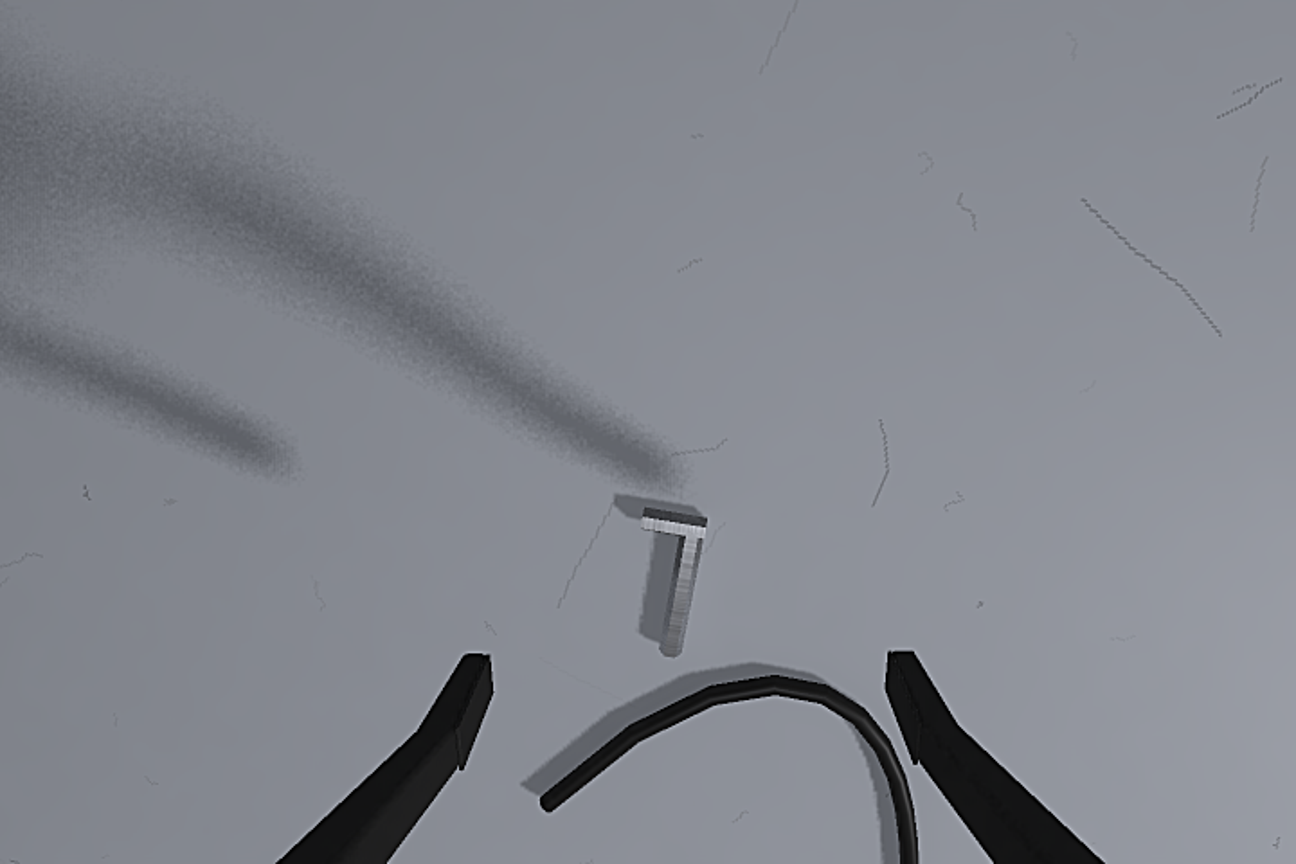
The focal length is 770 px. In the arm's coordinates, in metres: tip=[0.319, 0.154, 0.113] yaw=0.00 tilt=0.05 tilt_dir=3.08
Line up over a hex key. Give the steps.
Hex key: at (681, 571)
Spot straight below the gripper: (698, 576)
Gap right in the image ≈ -0.004 m
Gap up in the image ≈ 0.004 m
Image right, in the arm's axes = (cos(yaw), sin(yaw)) = (cos(0.00), sin(0.00)) = (1.000, 0.000)
Image up, in the arm's axes = (-sin(yaw), cos(yaw)) = (0.000, 1.000)
Move = gap right × image right + gap up × image up = -0.004 × (1.000, 0.000) + 0.004 × (0.000, 1.000) = (-0.004, 0.004) m
Goal = tip + move = (0.319, 0.154) + (-0.004, 0.004) = (0.315, 0.158) m
Distance to move = √((-0.004)² + 0.004²) = 0.006 m
Lined up before moving (within 0.02 m)? 0.006 < 0.02, so yes
